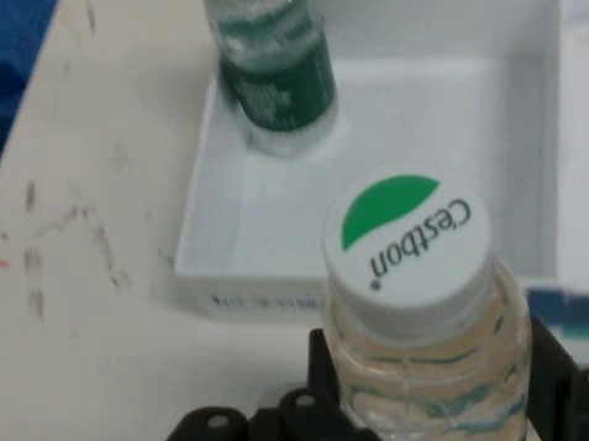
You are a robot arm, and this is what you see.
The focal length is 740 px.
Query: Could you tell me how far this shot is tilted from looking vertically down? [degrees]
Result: 28
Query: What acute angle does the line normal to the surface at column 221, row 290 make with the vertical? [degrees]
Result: 89
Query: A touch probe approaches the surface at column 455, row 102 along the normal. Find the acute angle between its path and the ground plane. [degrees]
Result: 89
